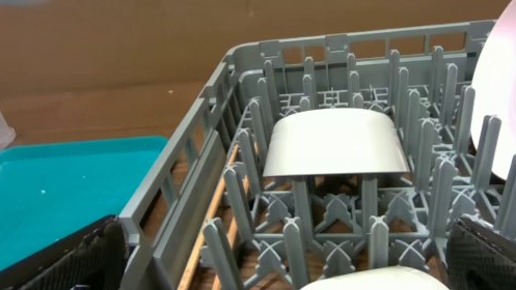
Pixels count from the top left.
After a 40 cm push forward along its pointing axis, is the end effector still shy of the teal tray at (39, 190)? no
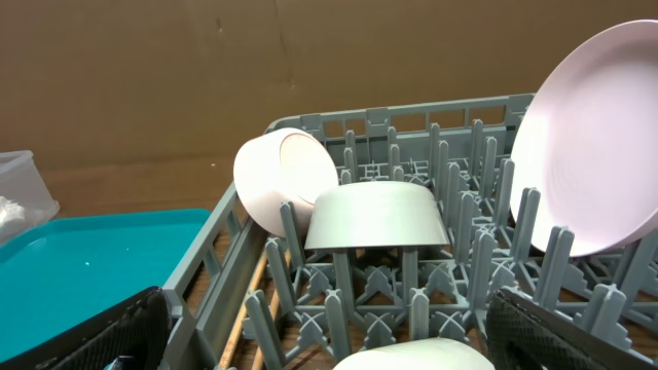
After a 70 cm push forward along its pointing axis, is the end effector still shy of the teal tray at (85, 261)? no
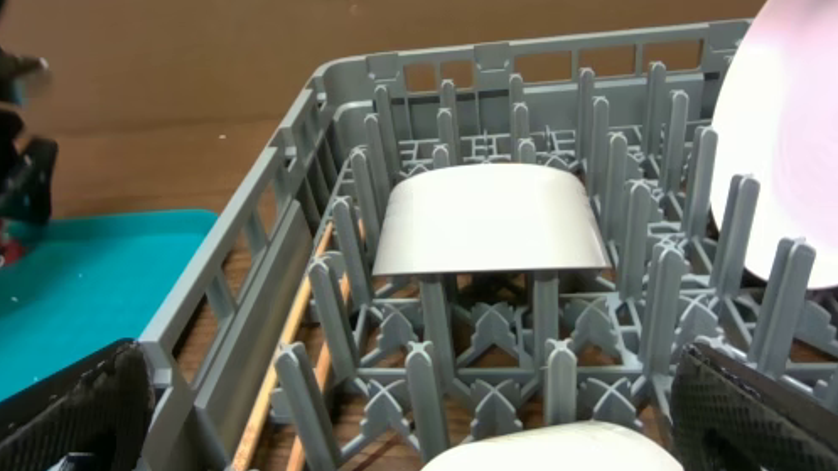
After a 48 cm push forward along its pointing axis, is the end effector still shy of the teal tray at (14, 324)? no
